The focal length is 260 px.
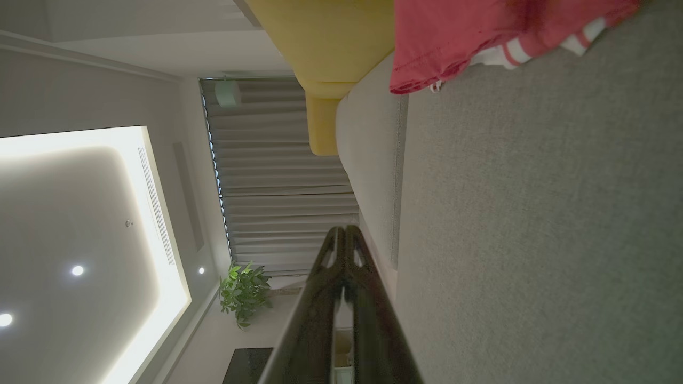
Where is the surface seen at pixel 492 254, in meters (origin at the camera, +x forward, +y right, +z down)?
(0.173, 0.100, 0.028)

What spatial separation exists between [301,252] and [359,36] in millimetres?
3802

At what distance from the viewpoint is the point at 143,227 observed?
112.94 inches

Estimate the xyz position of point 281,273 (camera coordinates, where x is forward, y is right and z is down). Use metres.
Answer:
(4.316, -0.993, 0.993)

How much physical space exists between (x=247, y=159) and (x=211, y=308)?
2123 millimetres

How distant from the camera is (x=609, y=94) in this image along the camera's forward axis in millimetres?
100

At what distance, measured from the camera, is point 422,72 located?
0.631 feet

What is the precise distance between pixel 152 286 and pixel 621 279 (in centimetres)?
375.2

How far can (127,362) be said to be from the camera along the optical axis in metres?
2.42

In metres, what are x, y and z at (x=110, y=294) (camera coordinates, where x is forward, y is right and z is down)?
(2.385, -2.170, 0.767)

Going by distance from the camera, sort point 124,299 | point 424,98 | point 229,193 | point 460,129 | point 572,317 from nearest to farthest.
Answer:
point 572,317, point 460,129, point 424,98, point 124,299, point 229,193

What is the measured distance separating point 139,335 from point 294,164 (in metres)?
2.68

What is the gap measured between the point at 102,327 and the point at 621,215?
3297 mm

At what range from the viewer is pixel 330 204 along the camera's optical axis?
392.8 cm

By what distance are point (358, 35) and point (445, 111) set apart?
0.49 meters

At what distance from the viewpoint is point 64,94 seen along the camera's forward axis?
1.79 meters

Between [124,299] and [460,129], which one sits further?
[124,299]

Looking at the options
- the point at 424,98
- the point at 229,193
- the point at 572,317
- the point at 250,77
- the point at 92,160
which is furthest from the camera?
the point at 229,193

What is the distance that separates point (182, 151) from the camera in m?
3.35

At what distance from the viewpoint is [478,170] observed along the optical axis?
0.607ft

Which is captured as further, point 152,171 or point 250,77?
point 250,77

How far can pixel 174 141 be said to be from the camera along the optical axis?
10.460ft

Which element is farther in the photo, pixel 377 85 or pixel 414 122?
pixel 377 85
